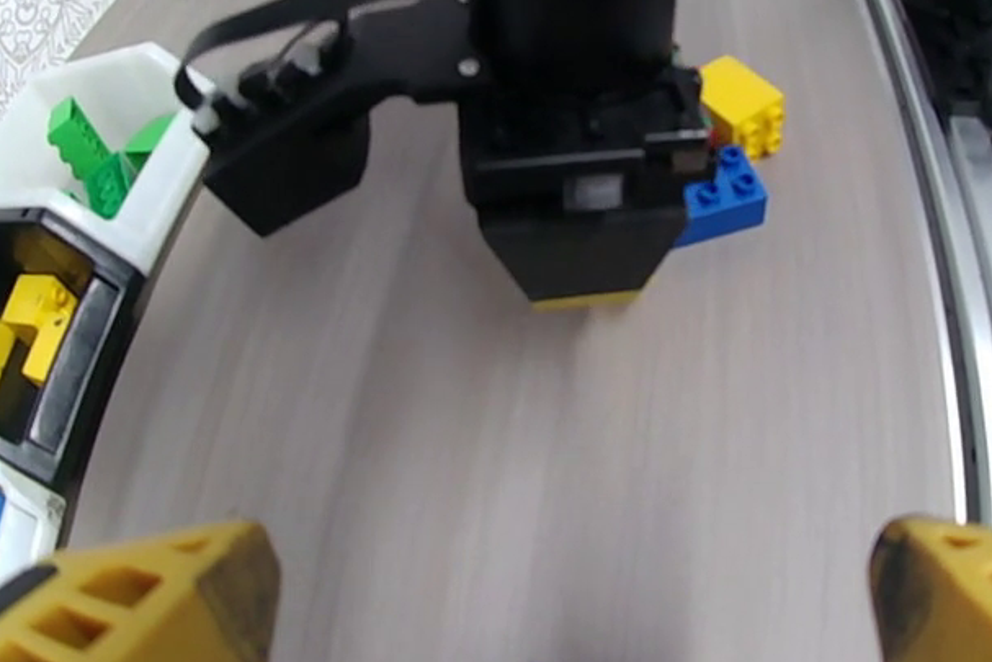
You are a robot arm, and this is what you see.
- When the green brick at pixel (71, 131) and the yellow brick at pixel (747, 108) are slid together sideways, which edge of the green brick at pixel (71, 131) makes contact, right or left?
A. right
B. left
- A
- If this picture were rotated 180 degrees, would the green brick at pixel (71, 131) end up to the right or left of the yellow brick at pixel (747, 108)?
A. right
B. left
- A
